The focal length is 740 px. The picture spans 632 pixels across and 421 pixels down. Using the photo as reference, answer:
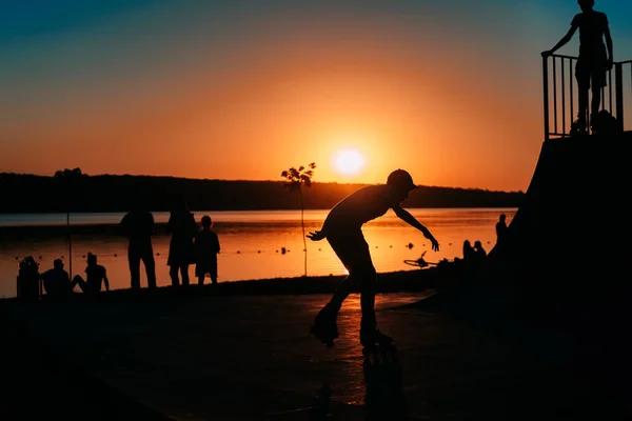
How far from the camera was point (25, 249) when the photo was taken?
58344 millimetres

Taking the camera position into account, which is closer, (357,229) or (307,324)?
(357,229)

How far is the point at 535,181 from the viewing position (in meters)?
10.2

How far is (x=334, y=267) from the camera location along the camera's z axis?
42031mm

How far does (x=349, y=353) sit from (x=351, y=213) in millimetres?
1443

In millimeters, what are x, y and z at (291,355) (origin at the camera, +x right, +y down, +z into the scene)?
(-250, 1464, 7527)

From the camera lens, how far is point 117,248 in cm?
6053

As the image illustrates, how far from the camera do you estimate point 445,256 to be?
53.9 m

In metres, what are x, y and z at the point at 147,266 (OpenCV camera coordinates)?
(-3.15, 1.06, 13.95)

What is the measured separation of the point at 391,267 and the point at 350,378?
3479 centimetres

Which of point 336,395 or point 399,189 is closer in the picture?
point 336,395

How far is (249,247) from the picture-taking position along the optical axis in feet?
210

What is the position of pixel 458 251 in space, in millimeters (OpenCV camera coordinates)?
(11635, 3306, 60719)

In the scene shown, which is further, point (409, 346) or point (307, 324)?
point (307, 324)

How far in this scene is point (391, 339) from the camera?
768 centimetres

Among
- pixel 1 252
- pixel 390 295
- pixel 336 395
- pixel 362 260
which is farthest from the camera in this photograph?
pixel 1 252

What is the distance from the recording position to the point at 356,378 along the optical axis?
6.46 meters

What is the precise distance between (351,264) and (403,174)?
3.54 ft

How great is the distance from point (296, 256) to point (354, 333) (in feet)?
152

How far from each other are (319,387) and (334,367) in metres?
0.83

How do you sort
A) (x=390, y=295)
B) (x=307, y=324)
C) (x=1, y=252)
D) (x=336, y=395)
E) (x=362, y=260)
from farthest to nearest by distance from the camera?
(x=1, y=252) → (x=390, y=295) → (x=307, y=324) → (x=362, y=260) → (x=336, y=395)

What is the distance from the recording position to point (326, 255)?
186ft

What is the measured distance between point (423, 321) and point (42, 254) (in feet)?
157
